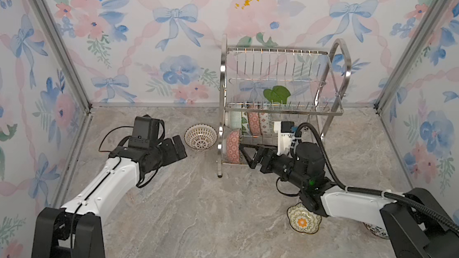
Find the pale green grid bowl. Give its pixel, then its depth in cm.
(236, 116), 101.7 cm
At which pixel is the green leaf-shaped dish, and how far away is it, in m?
(279, 94), 0.874 m
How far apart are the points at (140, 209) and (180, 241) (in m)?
0.164
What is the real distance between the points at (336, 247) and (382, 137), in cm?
48.6
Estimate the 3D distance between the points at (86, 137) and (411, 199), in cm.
104.1
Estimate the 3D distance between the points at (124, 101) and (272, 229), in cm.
76.4
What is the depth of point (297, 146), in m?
0.726
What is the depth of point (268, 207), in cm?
95.9
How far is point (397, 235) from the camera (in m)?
0.494
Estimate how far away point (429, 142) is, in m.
0.995
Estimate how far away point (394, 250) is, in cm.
51.4
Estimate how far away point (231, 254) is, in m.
0.865
